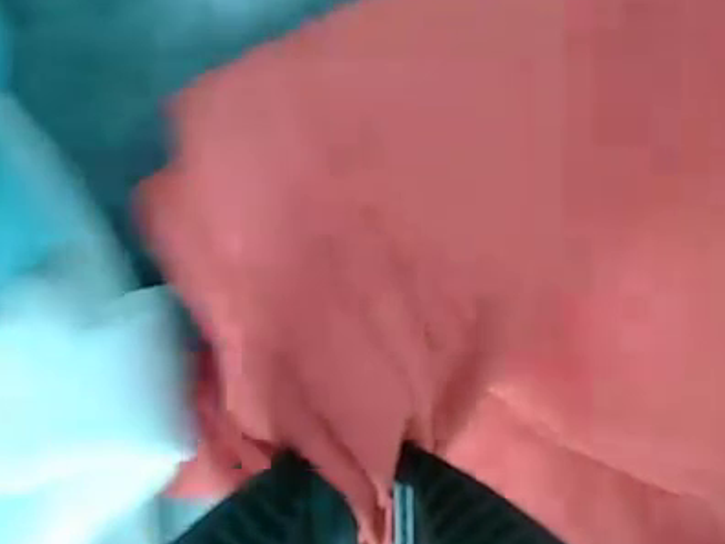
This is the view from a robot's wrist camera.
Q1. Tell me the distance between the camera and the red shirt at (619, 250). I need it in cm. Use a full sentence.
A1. By my estimate, the red shirt at (619, 250) is 14.1 cm from the camera.

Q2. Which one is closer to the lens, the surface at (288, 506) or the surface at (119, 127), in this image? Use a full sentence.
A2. Of the surface at (288, 506) and the surface at (119, 127), the lower depth value goes to the surface at (288, 506).

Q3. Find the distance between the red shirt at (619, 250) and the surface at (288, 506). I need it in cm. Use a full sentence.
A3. The Euclidean distance from the red shirt at (619, 250) to the surface at (288, 506) measures 7.1 cm.

